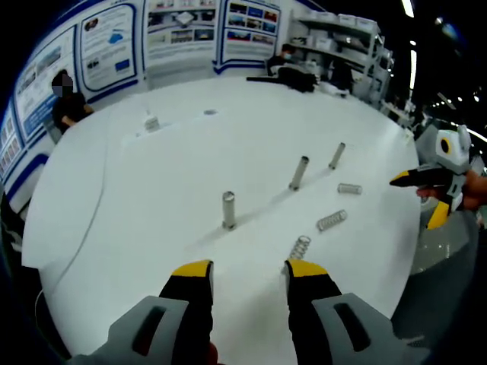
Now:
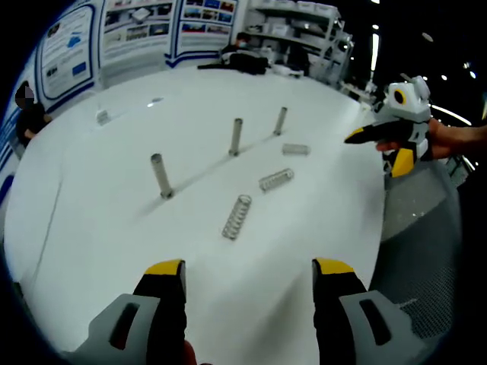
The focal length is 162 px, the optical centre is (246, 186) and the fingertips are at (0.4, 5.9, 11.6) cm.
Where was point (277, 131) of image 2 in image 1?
[332, 165]
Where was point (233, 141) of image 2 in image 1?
[296, 178]
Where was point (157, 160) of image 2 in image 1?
[229, 198]
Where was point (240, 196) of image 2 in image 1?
[300, 237]
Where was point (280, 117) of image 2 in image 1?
[338, 152]
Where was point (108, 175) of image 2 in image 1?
[160, 192]
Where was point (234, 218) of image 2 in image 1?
[294, 257]
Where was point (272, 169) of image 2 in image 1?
[329, 209]
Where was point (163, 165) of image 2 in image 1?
[234, 203]
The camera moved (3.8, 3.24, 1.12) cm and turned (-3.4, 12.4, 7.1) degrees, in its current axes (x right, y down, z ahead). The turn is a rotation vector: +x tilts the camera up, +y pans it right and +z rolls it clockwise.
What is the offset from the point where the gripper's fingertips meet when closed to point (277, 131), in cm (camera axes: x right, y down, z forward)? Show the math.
In image 1: (332, 165)
Lens distortion: large, but it mostly cancels out here
With the camera's turn undone = (332, 165) rotated by (3.4, -12.4, -7.1) degrees = (288, 150)
Disparity in y = 150 - 131 = 19 px
Pixels from centre = 150 - 186 = -36 px
Depth = (focal length × move down - pixels from centre × move ahead) / disparity = (162 × 3.24 - (-36) × 1.12) / 19 = (524.88 - (-40.32)) / 19 = 565.2 / 19 = 29.7 cm
Right of the camera ≈ 6.0 cm
Down from the camera ≈ -10.5 cm
From the fingertips = (right, down, depth) - fingertips = (6.0, -10.5, 29.7) - (0.4, 5.9, 11.6) = (5.6, -16.4, 18.1) cm
Is that point where the fingertips would close? no
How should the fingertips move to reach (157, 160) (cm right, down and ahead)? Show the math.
In image 1: (229, 198)
Lens distortion: too large to triangulate
Estimated depth ≈ 13.3 cm
Right of the camera ≈ -8.3 cm
Down from the camera ≈ -2.4 cm
From the fingertips = (right, down, depth) - fingertips = (-8.3, -2.4, 13.3) - (0.4, 5.9, 11.6) = (-8.7, -8.3, 1.7) cm
Is that point where the fingertips would close? no
